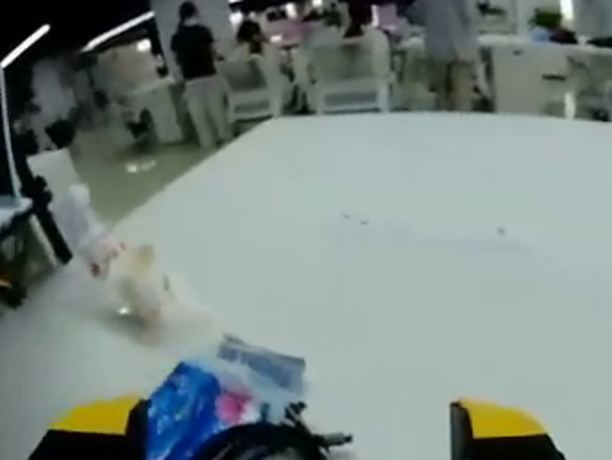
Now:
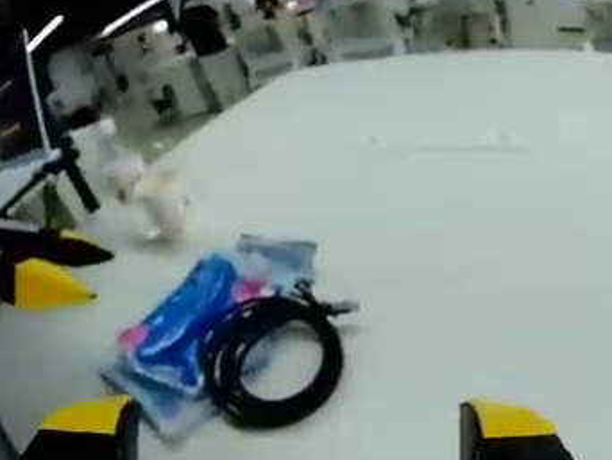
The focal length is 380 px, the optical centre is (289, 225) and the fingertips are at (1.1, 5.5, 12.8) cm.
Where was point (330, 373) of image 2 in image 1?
out of view
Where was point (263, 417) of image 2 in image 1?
out of view
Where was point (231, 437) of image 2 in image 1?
out of view
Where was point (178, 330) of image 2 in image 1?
[162, 450]
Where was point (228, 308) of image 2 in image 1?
[212, 433]
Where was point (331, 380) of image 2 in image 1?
out of view
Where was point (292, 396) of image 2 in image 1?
out of view
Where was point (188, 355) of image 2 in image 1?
out of view
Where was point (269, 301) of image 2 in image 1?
[255, 428]
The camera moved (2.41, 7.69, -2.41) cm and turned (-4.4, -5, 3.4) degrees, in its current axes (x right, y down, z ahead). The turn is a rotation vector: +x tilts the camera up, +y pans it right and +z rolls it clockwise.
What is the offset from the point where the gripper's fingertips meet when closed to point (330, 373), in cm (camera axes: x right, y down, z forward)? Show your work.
Match in image 1: out of view, so can't triangulate
Depth by eye ≈ 25.2 cm
Right of the camera ≈ 2.9 cm
Down from the camera ≈ 10.4 cm
Offset = (right, down, depth) − fingertips = (2.9, 10.4, 25.2) − (1.1, 5.5, 12.8) = (1.8, 4.9, 12.4) cm
If I closed now, would that point be between the fingertips? no
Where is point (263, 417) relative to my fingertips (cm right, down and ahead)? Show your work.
Match in image 1: out of view, so can't triangulate
Depth by eye ≈ 23.5 cm
Right of the camera ≈ -1.7 cm
Down from the camera ≈ 13.1 cm
Offset = (right, down, depth) − fingertips = (-1.7, 13.1, 23.5) − (1.1, 5.5, 12.8) = (-2.8, 7.6, 10.7) cm
If I closed now, would that point be between the fingertips? no
